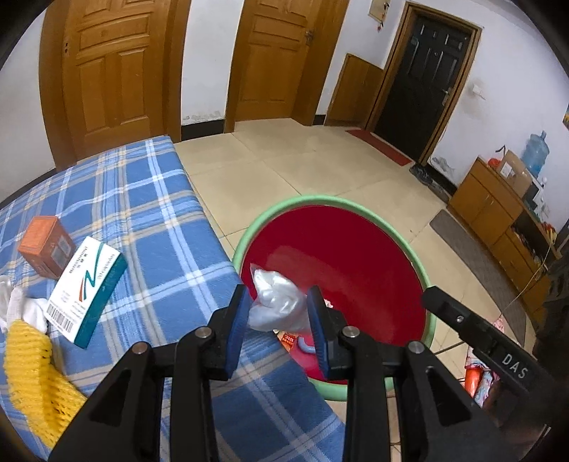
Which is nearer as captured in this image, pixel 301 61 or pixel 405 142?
pixel 301 61

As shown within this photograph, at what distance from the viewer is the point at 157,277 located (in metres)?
0.16

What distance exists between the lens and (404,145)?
2.19 metres

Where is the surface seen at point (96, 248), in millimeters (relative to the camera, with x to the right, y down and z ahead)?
(-158, 11, 137)

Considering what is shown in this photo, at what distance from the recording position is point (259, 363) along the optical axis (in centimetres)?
13.3

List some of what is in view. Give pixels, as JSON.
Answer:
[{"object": "crumpled clear plastic bag", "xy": [279, 305]}]

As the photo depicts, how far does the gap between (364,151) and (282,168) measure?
1033 mm

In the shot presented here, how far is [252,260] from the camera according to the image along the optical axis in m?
0.25

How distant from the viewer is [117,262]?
14.0 centimetres

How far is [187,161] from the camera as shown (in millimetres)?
1239

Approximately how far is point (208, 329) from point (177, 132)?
1642 mm

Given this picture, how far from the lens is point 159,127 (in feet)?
4.45

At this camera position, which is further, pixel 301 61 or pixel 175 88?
pixel 301 61

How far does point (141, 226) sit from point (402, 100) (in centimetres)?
289.0

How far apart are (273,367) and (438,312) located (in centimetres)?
12.5

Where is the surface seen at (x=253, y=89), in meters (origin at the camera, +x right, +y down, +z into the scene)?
(-0.249, -1.286, 1.612)

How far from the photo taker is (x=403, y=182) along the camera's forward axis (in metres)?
1.67

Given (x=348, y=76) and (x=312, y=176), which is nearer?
(x=312, y=176)
